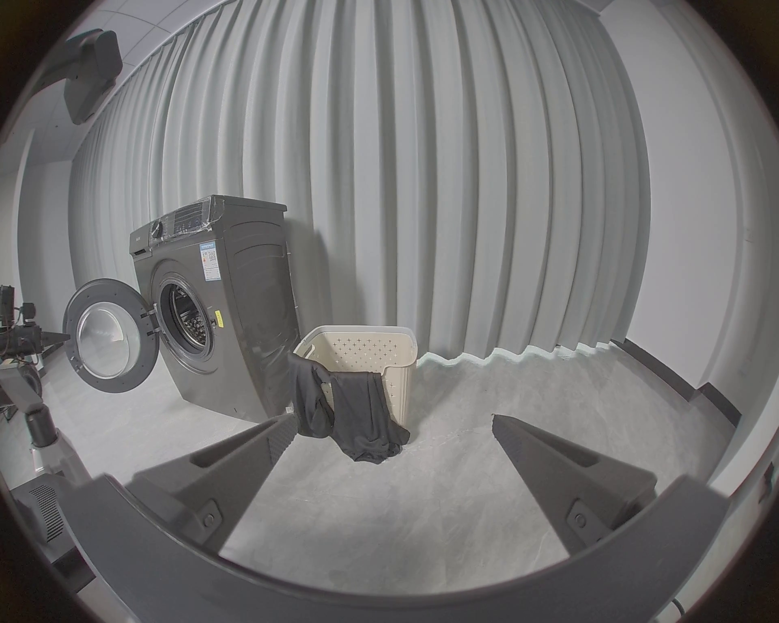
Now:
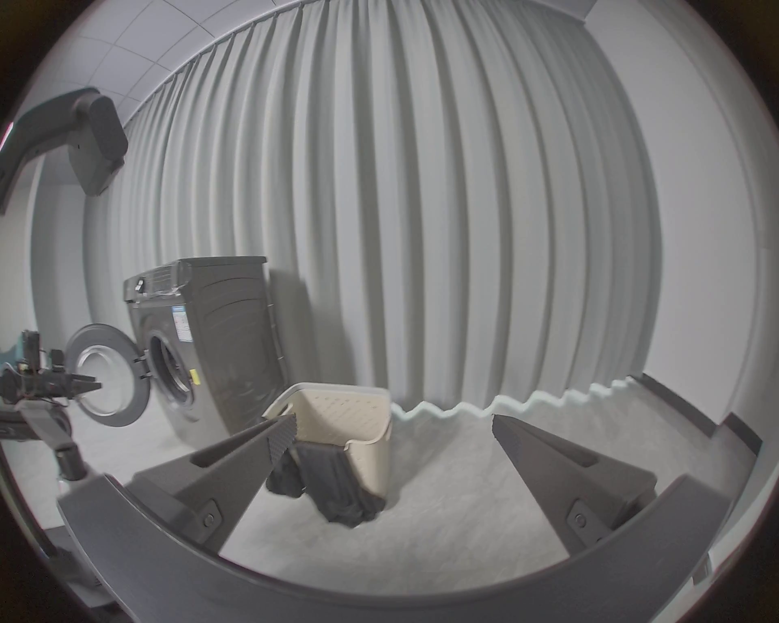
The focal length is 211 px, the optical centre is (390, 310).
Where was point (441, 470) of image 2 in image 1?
[452, 408]
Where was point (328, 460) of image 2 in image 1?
[364, 387]
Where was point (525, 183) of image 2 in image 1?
[531, 156]
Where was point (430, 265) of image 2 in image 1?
[443, 222]
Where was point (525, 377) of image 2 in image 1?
[520, 333]
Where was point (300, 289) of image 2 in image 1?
[315, 239]
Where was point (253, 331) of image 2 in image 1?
[274, 276]
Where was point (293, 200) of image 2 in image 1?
[310, 153]
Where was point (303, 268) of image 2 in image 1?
[319, 219]
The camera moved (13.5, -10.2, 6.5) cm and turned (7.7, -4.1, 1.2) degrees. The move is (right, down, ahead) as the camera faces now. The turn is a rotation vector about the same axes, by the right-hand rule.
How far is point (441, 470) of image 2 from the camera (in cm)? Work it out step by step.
In image 1: (452, 408)
Lens distortion: too large to triangulate
Depth by eye ≈ 68.1 cm
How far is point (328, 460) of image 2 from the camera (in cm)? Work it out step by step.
In image 1: (364, 387)
Lens distortion: too large to triangulate
Depth by eye ≈ 46.7 cm
